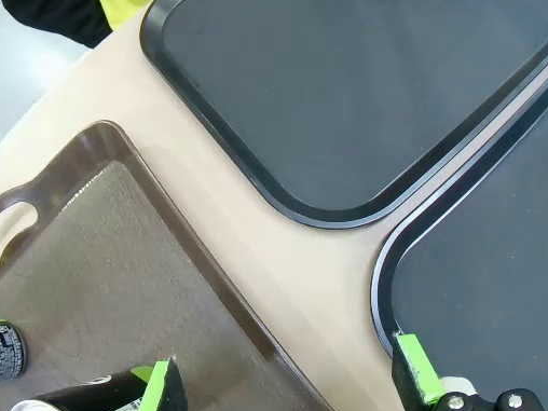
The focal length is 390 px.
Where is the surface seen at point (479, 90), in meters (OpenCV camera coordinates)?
(0.148, -0.085, 0.248)

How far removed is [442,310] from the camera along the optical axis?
0.729ft

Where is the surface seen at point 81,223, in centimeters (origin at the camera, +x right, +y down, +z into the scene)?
(-14.5, 1.2, 27.1)

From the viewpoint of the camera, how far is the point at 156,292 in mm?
251

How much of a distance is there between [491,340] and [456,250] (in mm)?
63

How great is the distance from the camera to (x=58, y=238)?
272 mm

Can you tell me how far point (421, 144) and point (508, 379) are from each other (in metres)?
0.168

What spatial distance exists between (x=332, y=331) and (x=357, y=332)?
0.051ft

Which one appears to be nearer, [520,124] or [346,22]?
[520,124]

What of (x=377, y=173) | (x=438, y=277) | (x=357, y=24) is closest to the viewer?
(x=438, y=277)

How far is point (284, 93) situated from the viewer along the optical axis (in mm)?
269

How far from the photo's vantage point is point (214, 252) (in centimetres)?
25.4

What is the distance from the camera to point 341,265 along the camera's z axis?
23.9 cm

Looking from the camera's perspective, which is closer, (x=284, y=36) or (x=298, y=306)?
(x=298, y=306)

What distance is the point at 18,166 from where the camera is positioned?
29.8 centimetres

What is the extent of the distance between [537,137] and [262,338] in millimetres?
238

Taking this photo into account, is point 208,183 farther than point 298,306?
Yes

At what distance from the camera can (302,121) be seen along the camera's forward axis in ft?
0.860

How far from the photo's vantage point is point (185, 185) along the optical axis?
266mm

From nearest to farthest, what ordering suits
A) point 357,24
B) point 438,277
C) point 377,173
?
point 438,277 → point 377,173 → point 357,24

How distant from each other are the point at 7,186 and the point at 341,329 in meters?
0.307

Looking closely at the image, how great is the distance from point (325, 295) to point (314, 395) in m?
0.063

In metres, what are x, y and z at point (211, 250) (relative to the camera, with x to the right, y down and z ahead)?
(-0.041, 0.030, 0.254)
